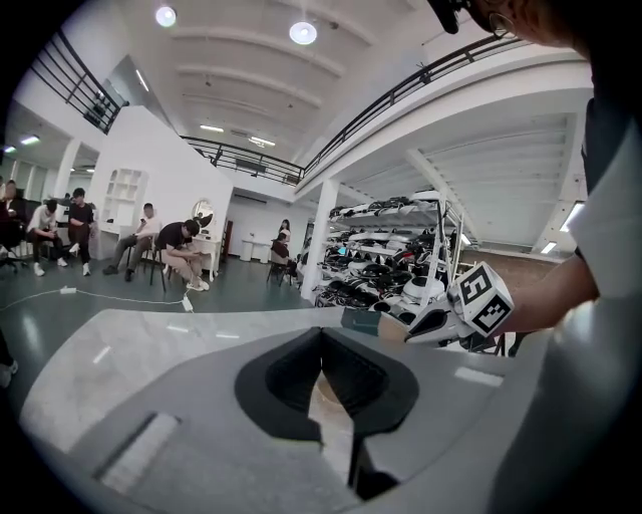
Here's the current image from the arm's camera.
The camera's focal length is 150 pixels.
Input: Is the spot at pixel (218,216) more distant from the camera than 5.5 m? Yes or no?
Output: No.
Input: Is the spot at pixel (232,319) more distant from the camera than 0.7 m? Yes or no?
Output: No.
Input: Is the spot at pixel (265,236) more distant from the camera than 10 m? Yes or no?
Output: No.
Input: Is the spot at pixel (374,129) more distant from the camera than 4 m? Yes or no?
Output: No.
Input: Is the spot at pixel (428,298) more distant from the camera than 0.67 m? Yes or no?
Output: Yes.
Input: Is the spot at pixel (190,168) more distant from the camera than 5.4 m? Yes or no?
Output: No.
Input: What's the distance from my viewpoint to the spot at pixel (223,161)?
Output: 4.38 m.
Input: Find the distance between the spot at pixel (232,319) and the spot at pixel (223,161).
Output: 6.13 m.
